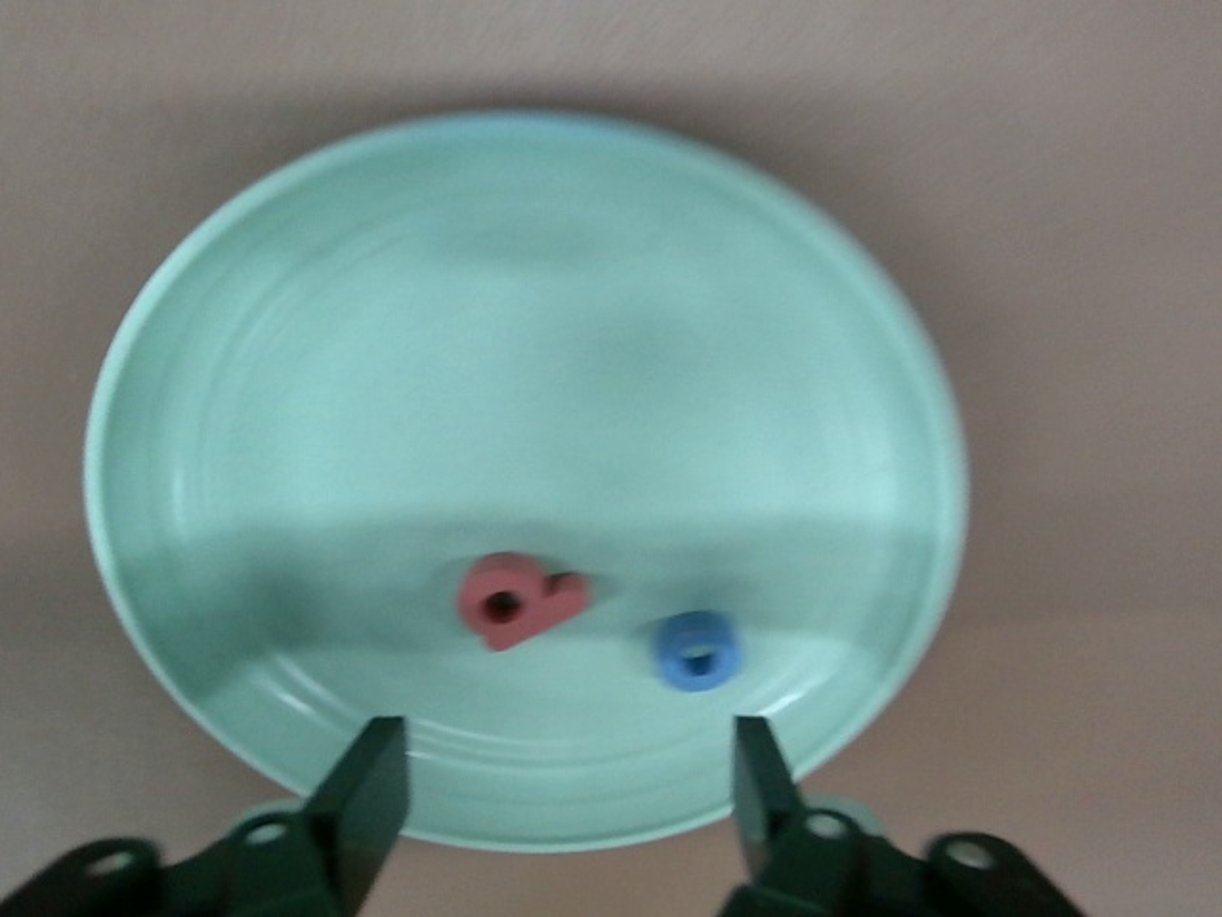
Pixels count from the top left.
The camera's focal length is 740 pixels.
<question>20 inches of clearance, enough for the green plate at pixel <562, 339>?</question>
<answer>Yes.</answer>
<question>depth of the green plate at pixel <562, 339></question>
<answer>0.170 meters from the camera.</answer>
